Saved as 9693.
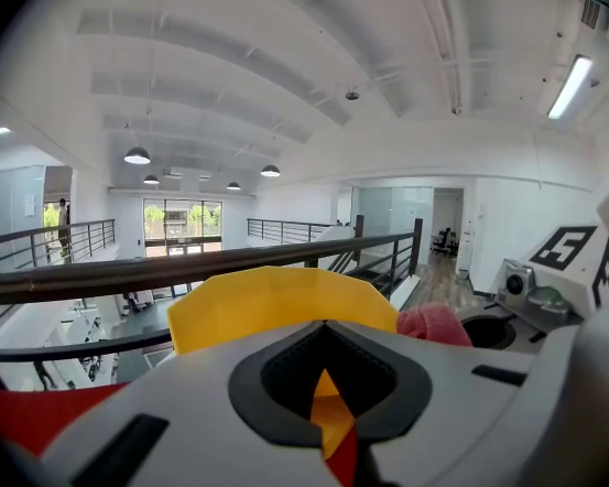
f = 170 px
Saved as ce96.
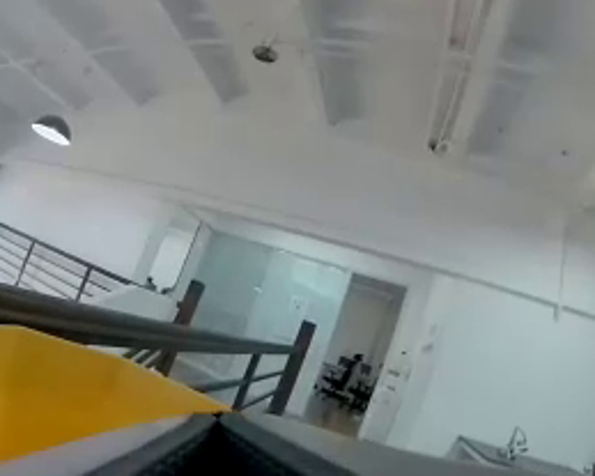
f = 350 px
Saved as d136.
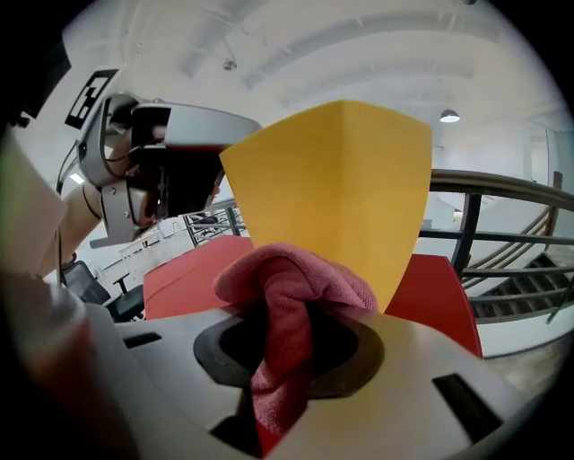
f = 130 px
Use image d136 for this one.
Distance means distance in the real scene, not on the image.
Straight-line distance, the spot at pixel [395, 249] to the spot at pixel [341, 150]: 0.08 meters.
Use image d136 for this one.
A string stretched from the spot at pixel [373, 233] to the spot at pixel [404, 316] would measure 0.24 meters.
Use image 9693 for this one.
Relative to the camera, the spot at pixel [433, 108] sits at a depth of 2.16 meters.
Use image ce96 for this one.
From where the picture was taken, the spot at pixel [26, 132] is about 4.49 meters away.
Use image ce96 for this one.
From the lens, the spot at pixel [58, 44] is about 3.08 meters away.
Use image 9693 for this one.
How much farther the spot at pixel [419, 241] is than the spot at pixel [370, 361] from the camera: 2.65 meters.
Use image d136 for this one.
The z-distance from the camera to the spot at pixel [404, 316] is 0.18 meters.
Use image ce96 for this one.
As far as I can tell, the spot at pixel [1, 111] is 4.31 meters from the camera.
